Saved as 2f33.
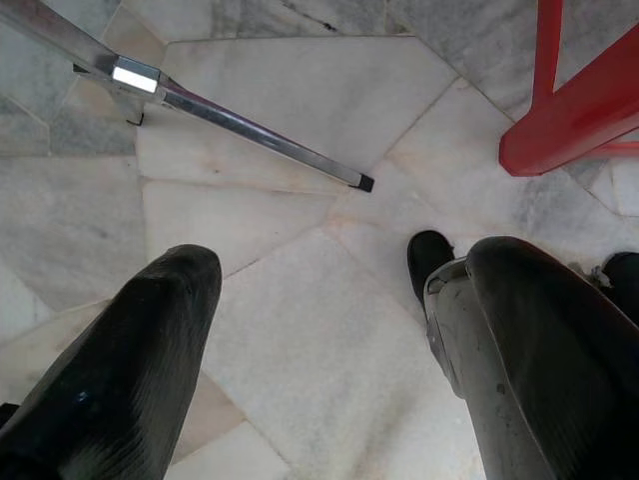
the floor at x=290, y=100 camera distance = 25.4 inches
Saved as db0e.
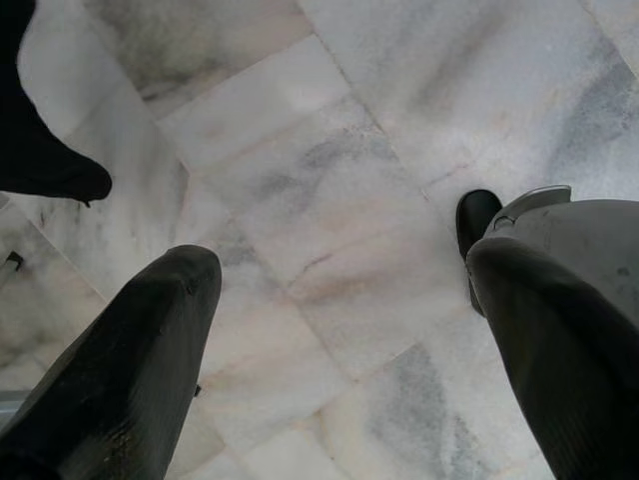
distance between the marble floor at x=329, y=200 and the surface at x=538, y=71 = 14.1 inches
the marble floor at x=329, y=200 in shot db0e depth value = 25.8 inches
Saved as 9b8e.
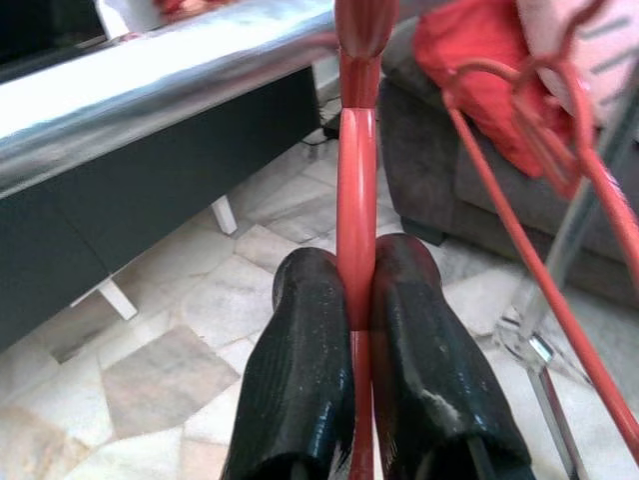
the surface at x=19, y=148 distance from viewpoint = 3.8 inches
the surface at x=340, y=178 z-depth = 3.7 inches
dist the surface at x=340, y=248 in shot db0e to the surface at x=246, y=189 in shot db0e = 7.4 inches
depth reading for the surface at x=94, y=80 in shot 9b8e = 3.9 inches
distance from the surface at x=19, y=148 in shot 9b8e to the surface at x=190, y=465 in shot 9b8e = 35.0 inches
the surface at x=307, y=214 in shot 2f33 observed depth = 25.5 inches
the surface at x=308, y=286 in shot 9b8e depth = 3.0 inches
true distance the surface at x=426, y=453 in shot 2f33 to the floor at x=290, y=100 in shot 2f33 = 23.6 inches
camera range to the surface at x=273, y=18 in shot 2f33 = 25.5 inches
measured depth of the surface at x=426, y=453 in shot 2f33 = 25.0 inches
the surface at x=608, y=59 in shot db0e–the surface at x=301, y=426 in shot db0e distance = 29.3 inches
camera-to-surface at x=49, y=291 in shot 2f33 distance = 28.2 inches
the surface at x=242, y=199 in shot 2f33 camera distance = 26.0 inches
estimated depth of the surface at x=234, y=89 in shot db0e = 26.2 inches
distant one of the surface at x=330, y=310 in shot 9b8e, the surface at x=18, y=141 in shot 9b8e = The surface at x=18, y=141 in shot 9b8e
